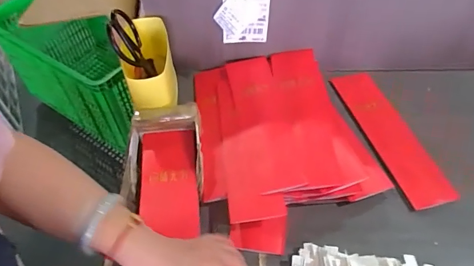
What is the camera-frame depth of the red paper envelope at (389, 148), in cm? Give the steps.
Opposite edges: (343, 75), (438, 205)
True size parallel to the image plane ~ 26.4 cm
Apparent size = sqrt((438 - 343)**2 + (205 - 75)**2) = 161 px
Focal length ~ 380 px
Distance from the camera = focal length * true size / apparent size = 380 * 26.4 / 161 = 62.3 cm
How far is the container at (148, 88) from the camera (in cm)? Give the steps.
Opposite edges: (137, 18), (156, 108)
True size parallel to the image plane ~ 14.7 cm
Apparent size = sqrt((156 - 137)**2 + (108 - 18)**2) = 92 px
Distance from the camera = focal length * true size / apparent size = 380 * 14.7 / 92 = 60.7 cm
